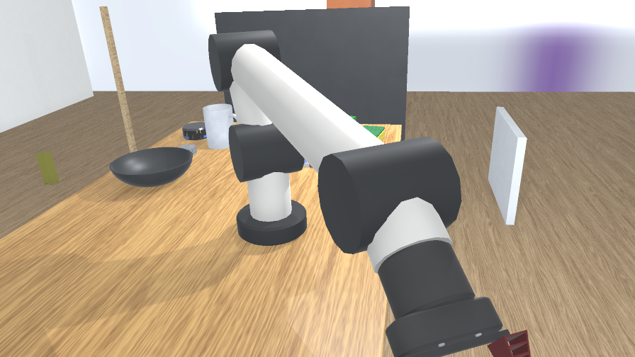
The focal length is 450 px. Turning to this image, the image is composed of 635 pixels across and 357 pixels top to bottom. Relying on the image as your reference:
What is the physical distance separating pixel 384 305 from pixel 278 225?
23.7cm

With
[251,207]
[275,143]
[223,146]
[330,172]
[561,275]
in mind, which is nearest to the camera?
[330,172]

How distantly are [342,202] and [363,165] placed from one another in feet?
0.133

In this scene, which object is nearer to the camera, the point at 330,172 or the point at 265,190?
the point at 330,172

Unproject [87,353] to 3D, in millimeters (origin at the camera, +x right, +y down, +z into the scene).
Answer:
(-283, 215, 554)

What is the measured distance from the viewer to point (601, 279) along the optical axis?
1973 millimetres

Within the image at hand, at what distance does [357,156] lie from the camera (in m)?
0.402

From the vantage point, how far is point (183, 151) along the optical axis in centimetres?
111.1

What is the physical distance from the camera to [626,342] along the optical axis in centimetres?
162.8

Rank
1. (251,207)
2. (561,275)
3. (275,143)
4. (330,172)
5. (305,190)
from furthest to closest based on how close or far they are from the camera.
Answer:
(561,275), (305,190), (251,207), (275,143), (330,172)

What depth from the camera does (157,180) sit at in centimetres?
98.1

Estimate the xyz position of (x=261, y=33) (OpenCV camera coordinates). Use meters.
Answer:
(-0.095, -0.248, 0.767)

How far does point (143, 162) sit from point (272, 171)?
51.4 centimetres

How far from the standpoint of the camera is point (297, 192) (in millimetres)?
970

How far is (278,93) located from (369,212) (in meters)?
0.265

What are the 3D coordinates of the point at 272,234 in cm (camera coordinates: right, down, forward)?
(-7.6, 9.5, 75.8)

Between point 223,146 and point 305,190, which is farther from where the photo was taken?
point 223,146

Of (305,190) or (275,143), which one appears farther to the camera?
(305,190)

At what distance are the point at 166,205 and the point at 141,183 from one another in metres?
0.097

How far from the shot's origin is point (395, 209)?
39.0 centimetres

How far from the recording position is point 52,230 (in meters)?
0.852

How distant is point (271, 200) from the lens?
76.3 centimetres

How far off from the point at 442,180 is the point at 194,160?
0.890 m
